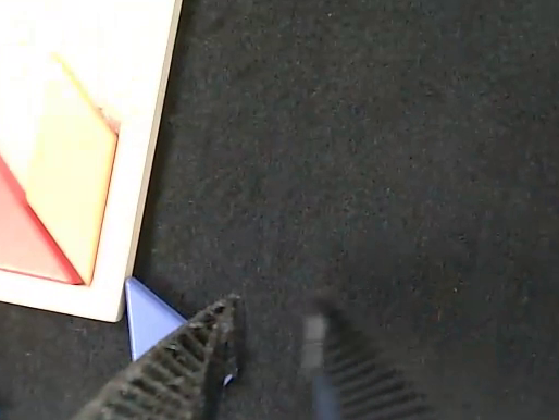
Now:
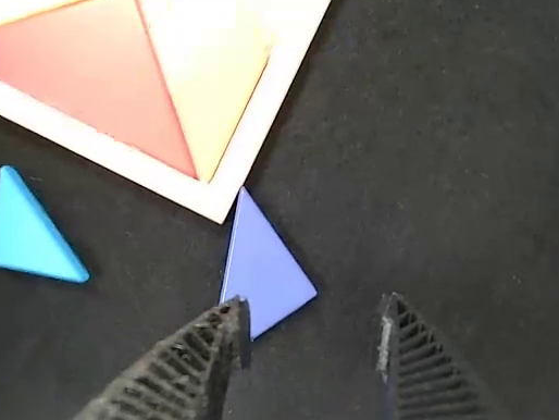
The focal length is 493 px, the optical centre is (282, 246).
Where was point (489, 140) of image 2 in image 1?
[384, 151]
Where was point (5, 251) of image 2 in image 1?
out of view
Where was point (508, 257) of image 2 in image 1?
[439, 269]
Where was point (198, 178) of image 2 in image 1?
[79, 284]
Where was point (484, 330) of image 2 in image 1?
[435, 354]
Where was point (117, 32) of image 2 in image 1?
out of view
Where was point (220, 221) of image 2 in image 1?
[114, 319]
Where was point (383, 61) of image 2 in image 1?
[246, 101]
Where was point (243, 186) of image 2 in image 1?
[130, 277]
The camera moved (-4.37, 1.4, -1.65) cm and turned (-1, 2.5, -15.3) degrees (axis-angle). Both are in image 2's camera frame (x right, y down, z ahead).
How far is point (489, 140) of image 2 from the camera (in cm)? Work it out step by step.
In image 1: (384, 151)
Lens distortion: small
Corrected for the turn = (384, 151) rotated by (1, -2.5, 15.3) degrees = (385, 170)
Disparity in x = 385 − 489 = -104 px
Pixels from centre = 385 − 282 = 103 px
Depth = (focal length × move right − pixels from centre × move ahead) / disparity = (493 × (-4.37) − 103 × (-1.65)) / (-104) = (-2154.41 − (-169.95)) / (-104) = -1984.46 / (-104) = 19.1 cm
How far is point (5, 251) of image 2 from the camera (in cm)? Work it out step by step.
In image 1: out of view, so can't triangulate
Depth by eye ≈ 17.0 cm
